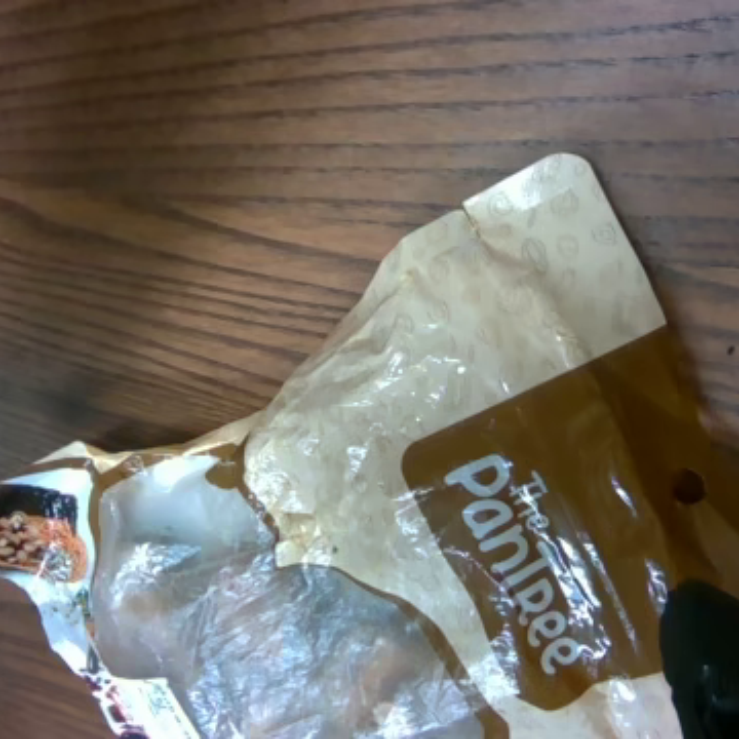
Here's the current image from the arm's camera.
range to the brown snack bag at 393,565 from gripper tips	6.5 cm
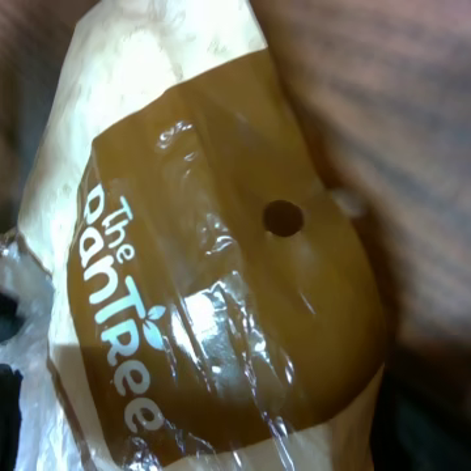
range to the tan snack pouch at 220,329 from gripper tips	2.3 cm
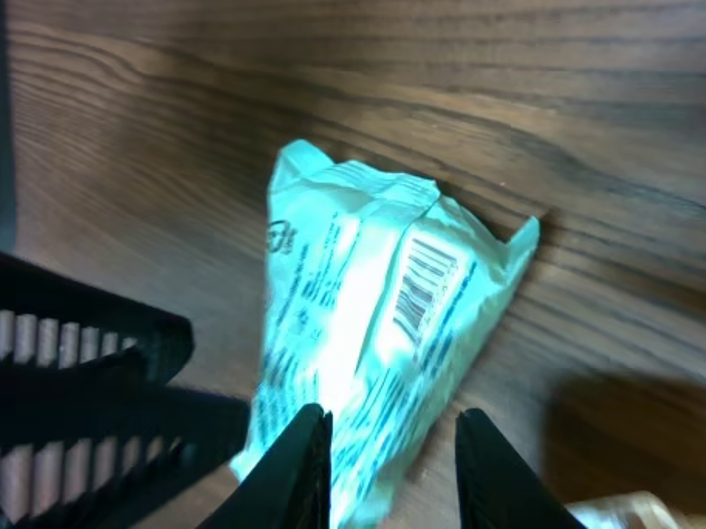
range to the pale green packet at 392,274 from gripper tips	3.9 cm
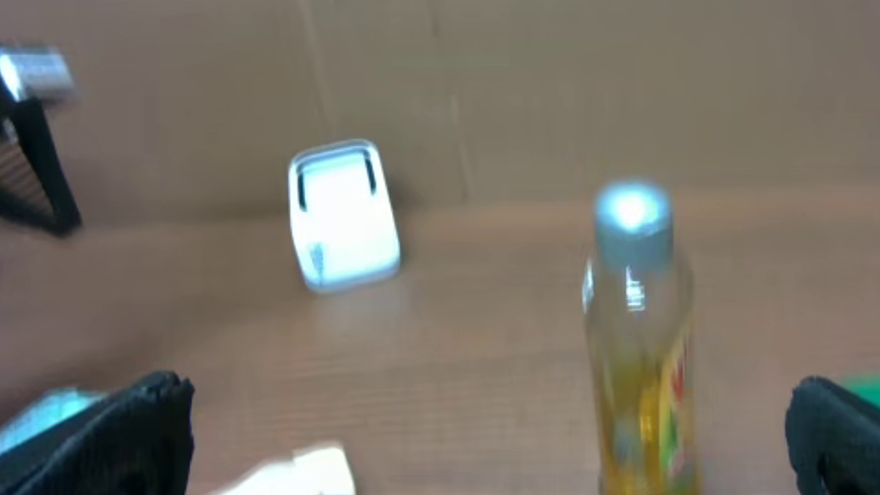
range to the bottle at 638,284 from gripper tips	14.8 cm
